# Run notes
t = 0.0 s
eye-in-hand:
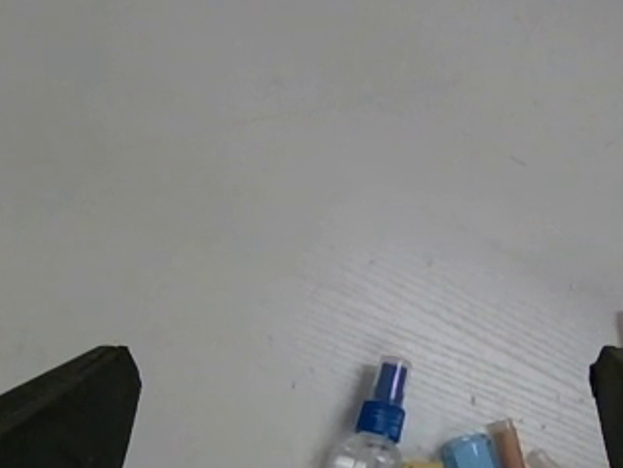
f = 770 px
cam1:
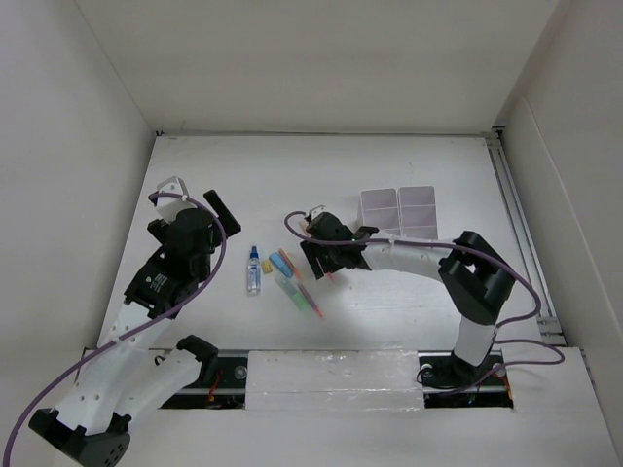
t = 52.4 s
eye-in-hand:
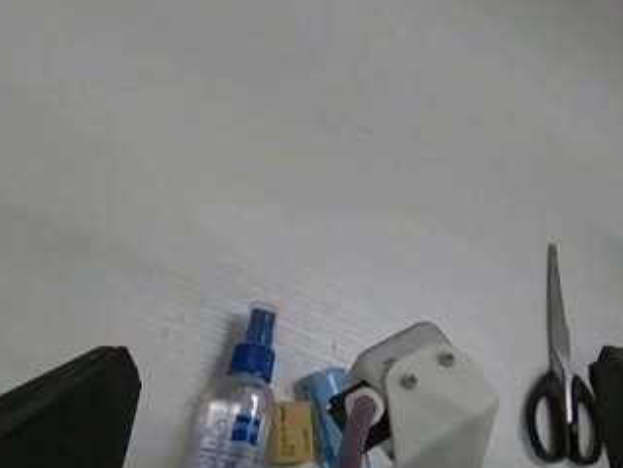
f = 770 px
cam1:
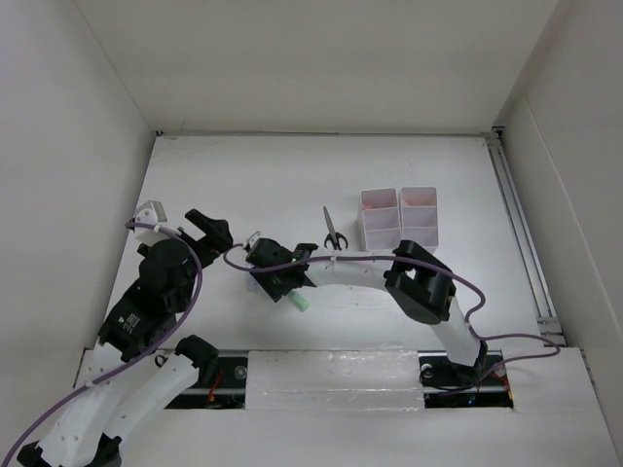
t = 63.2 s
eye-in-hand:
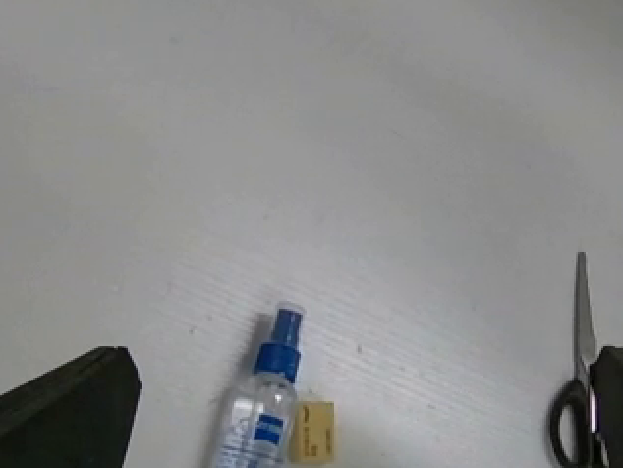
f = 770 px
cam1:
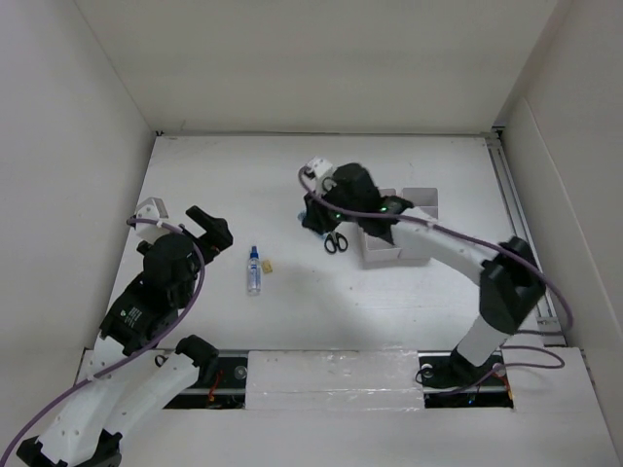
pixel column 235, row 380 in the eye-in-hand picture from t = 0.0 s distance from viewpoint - 0.386 m
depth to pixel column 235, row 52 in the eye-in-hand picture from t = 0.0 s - 0.441 m
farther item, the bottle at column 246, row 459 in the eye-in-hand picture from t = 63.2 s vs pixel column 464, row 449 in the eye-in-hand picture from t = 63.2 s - pixel column 464, row 449 in the eye-in-hand picture from t = 63.2 s
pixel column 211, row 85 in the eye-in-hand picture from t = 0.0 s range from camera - 0.433 m
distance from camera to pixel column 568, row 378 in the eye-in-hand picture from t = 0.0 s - 0.420 m
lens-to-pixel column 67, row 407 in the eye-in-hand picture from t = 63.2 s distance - 0.123 m
